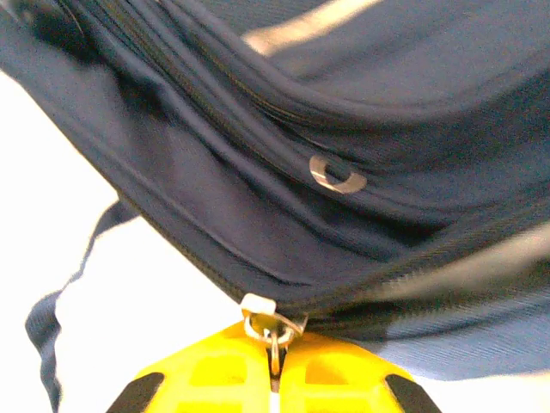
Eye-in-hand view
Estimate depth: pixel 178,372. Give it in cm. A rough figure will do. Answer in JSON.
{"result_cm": 6}
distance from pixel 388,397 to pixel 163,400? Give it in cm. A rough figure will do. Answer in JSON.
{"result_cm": 4}
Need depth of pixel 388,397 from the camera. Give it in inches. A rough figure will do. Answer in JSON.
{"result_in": 2}
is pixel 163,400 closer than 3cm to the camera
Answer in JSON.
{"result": false}
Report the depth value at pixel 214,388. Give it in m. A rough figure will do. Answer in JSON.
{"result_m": 0.06}
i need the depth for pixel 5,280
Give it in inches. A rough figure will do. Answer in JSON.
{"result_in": 9}
